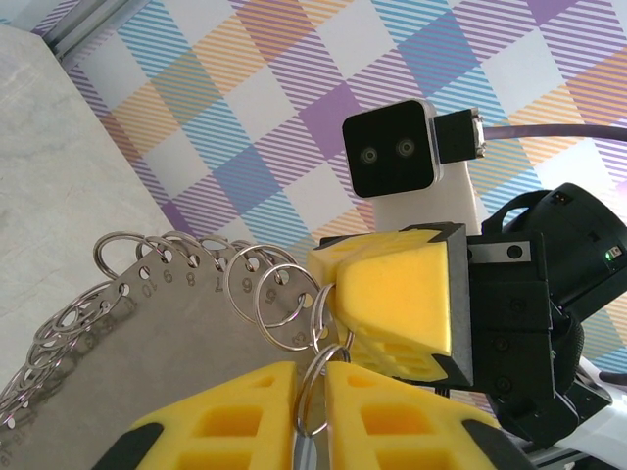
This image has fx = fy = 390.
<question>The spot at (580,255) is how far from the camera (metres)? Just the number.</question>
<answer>0.205</answer>
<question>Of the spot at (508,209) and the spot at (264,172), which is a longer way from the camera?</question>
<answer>spot at (264,172)</answer>
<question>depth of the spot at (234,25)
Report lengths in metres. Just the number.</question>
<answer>0.586</answer>
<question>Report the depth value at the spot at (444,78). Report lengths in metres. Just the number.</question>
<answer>0.570</answer>
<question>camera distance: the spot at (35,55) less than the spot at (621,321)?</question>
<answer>yep</answer>
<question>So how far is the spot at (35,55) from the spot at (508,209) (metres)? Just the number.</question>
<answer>0.615</answer>
